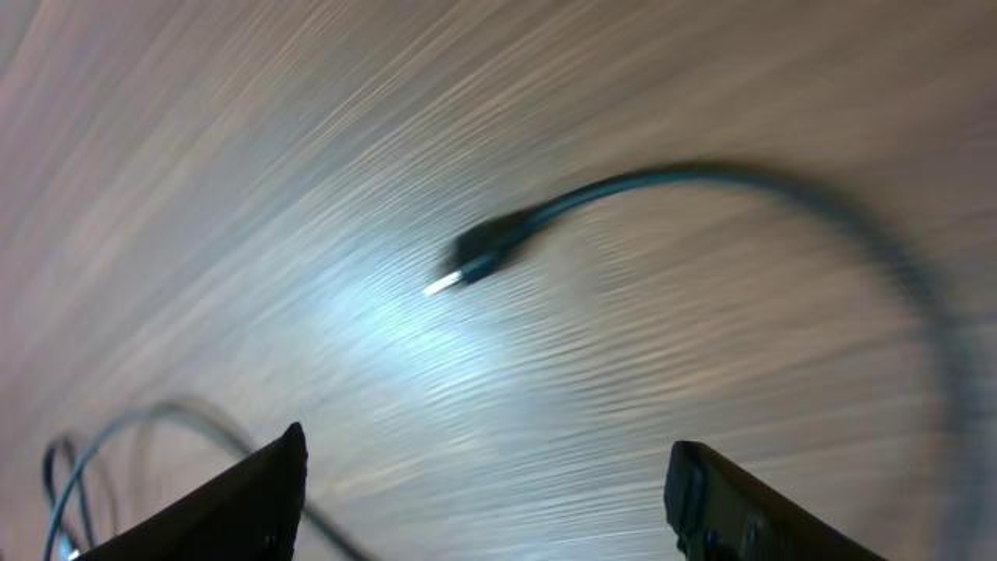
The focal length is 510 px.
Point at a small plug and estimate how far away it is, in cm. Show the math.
Location: (486, 243)
Opposite edges: (465, 232), (492, 272)
Span in the image = sqrt((492 - 465)^2 + (272 - 232)^2) = 48 px
Real span: about 2.0 cm
Depth = focal length * real span / span in the image = 510 * 2.0 / 48 = 21.2 cm
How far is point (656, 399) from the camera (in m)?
0.183
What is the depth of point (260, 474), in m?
0.077
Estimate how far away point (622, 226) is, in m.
0.180
